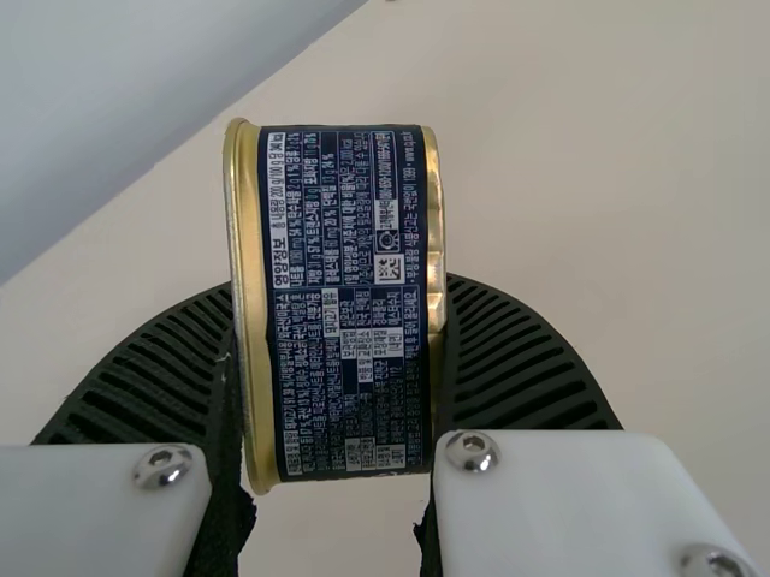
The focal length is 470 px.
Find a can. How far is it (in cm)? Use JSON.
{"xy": [335, 207], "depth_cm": 10.2}
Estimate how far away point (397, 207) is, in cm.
10.3
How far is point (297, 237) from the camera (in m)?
0.102
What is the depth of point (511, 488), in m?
0.063
